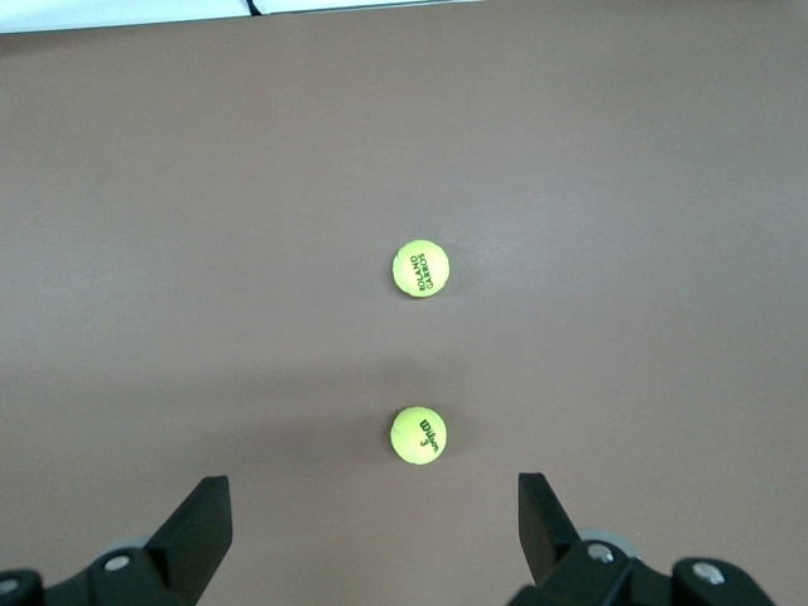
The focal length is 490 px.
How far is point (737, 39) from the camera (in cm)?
60.9
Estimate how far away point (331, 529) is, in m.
0.64
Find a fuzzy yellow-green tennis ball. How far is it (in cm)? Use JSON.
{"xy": [419, 428], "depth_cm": 57.0}
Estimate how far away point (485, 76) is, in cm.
61.5
